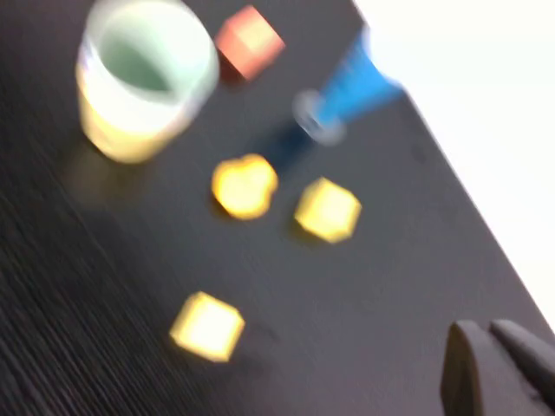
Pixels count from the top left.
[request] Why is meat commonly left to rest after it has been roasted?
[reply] Resting allows the juices to redistribute, so that the meat remains moist when it is carved.
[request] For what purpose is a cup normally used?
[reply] A cup is normally used for holding beverages for drinking.
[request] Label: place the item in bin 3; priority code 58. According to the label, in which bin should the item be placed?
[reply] The item should be placed in bin 3.
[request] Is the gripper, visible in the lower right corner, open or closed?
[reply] It appears nearly closed.
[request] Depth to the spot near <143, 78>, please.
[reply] Around 42.7 centimeters.
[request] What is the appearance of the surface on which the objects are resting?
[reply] A dark, nearly black surface.
